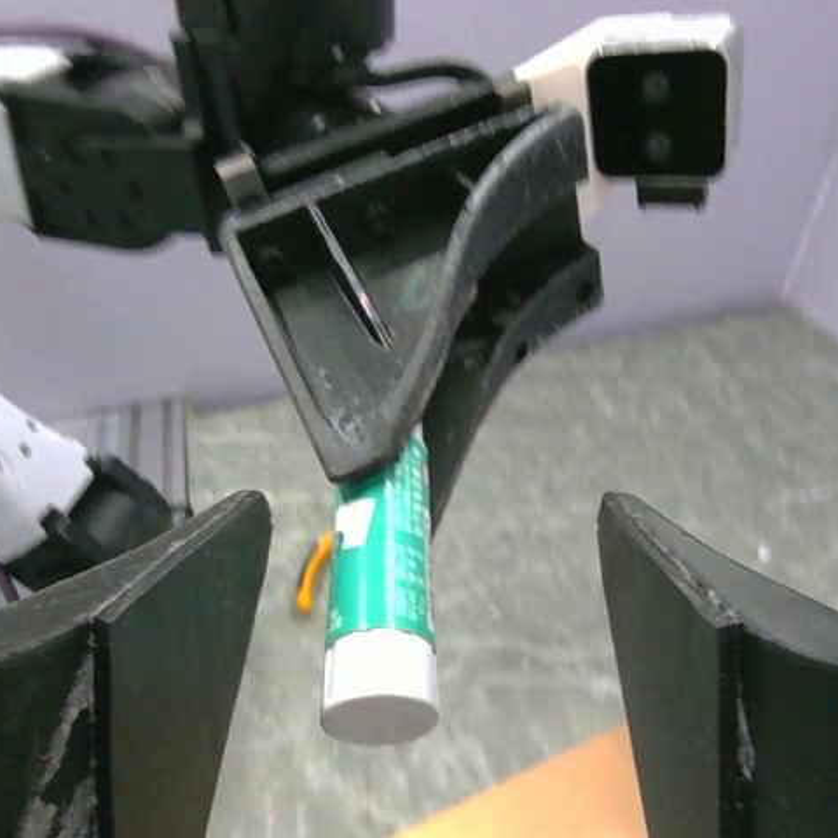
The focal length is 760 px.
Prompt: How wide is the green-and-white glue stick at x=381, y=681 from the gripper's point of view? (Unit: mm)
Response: 18 mm

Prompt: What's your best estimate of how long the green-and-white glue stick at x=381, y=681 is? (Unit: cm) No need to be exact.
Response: 5 cm

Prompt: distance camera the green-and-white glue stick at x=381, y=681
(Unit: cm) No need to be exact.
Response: 12 cm

